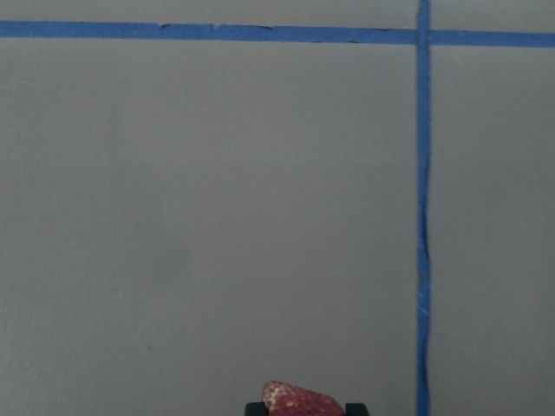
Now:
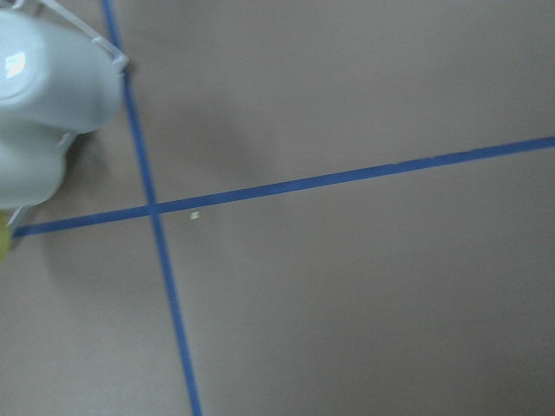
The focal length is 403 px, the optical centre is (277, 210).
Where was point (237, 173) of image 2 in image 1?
out of view
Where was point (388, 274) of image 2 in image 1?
[130, 195]
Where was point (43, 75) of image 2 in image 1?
out of view
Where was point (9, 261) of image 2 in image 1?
out of view
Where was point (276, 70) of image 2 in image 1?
out of view
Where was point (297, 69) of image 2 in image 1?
out of view
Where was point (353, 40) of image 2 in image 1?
out of view
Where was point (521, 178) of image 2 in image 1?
[342, 83]
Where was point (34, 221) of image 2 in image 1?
out of view
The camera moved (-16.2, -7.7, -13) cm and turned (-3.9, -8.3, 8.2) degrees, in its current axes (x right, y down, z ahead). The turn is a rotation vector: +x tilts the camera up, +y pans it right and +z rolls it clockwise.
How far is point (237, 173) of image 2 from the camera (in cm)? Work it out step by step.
Match in image 1: out of view, so can't triangulate
Depth by eye ≈ 38.4 cm
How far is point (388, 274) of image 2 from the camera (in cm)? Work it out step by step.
Match in image 1: (130, 195)
Lens distortion: small
Without the rotation = (130, 195) rotated by (3.9, 8.3, -8.2) degrees = (190, 185)
Parallax in x = 190 − 388 = -198 px
Pixels from centre = 190 − 277 = -87 px
Depth = (focal length × move right − pixels from centre × move ahead) ÷ parallax = (403 × (-16.2) − (-87) × (-13)) ÷ (-198) = (-6528.6 − 1131) ÷ (-198) = -7659.6 ÷ (-198) = 38.7 cm
